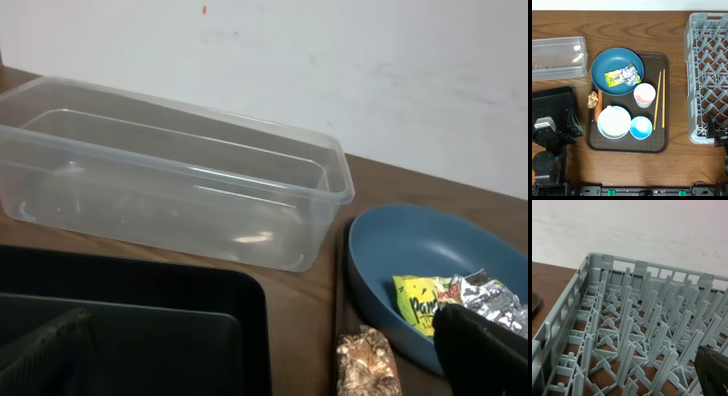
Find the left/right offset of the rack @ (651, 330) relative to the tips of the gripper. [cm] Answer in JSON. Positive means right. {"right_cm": 8.5}
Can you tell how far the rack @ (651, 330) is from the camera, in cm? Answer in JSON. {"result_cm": 33.8}
